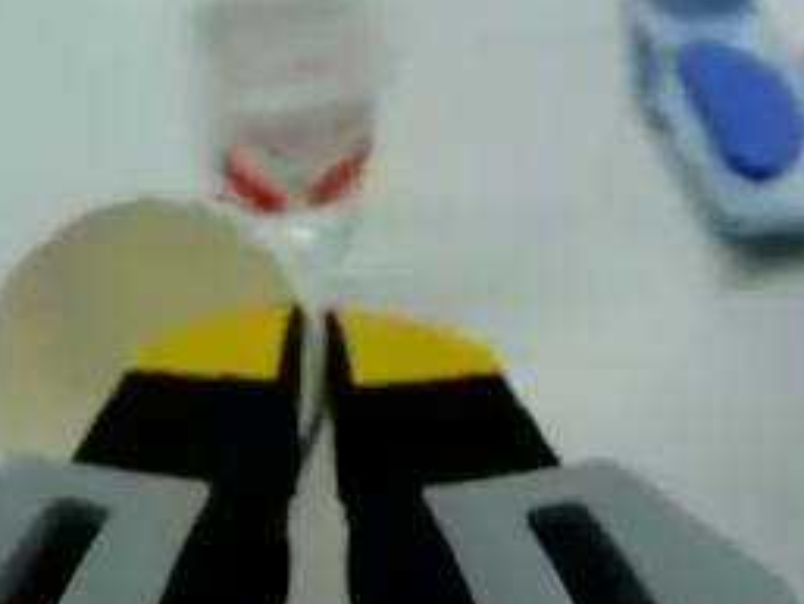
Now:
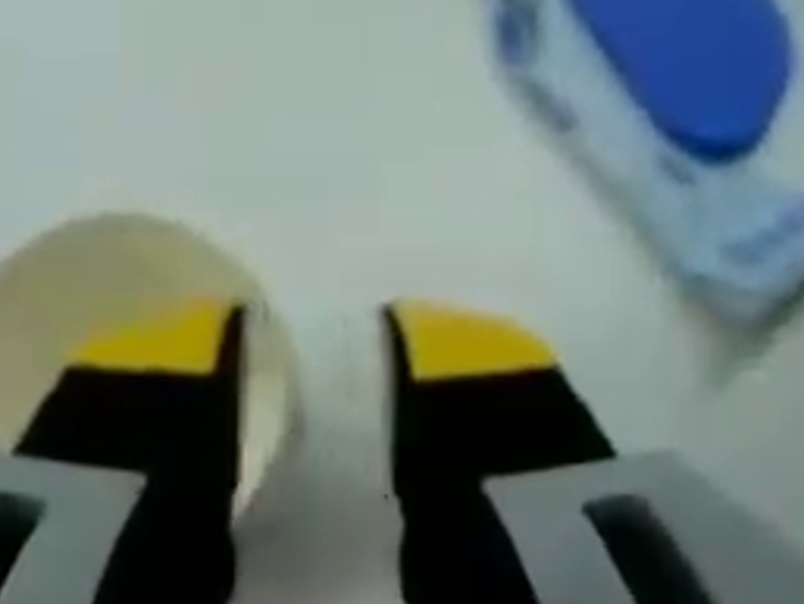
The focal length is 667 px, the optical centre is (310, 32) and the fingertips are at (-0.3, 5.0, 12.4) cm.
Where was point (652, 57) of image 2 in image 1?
[723, 115]
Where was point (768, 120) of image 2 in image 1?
[785, 166]
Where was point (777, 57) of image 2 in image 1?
[799, 140]
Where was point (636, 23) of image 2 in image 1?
[719, 97]
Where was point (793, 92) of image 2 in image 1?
[803, 159]
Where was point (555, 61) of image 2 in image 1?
[667, 98]
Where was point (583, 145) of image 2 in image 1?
[673, 142]
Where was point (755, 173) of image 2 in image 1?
[771, 188]
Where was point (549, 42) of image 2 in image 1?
[664, 88]
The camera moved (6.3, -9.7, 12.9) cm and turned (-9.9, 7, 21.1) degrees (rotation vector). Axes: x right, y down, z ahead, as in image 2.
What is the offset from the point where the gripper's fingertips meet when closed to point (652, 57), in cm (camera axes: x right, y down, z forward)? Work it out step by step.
Same point in image 1: (723, 115)
Lens distortion: too large to triangulate
Depth ≈ 20.5 cm
Right of the camera ≈ 11.6 cm
Down from the camera ≈ 0.9 cm
From the fingertips = (right, down, depth) − fingertips = (11.6, 0.9, 20.5) − (-0.3, 5.0, 12.4) = (11.9, -4.1, 8.1) cm
Between the fingers? no
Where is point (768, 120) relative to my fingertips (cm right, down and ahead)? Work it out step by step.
Same point in image 1: (785, 166)
Lens distortion: too large to triangulate
Depth ≈ 18.1 cm
Right of the camera ≈ 15.1 cm
Down from the camera ≈ 2.9 cm
From the fingertips = (right, down, depth) − fingertips = (15.1, 2.9, 18.1) − (-0.3, 5.0, 12.4) = (15.4, -2.1, 5.7) cm
Between the fingers? no
